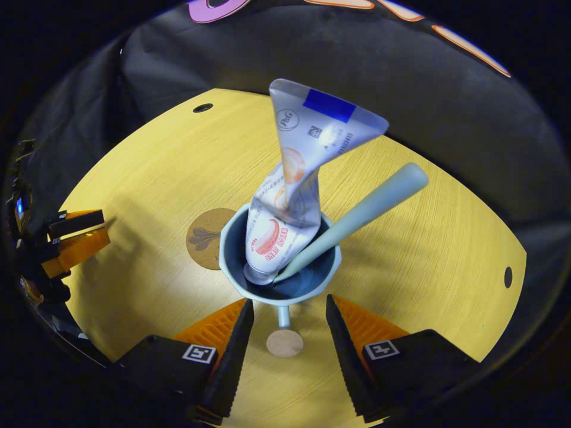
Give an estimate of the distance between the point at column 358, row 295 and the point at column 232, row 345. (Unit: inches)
6.3 in
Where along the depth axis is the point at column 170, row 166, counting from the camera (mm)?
310 mm
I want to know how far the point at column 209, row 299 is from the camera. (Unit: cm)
19.4 cm
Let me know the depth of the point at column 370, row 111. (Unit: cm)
29.8 cm
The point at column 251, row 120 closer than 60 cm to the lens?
yes
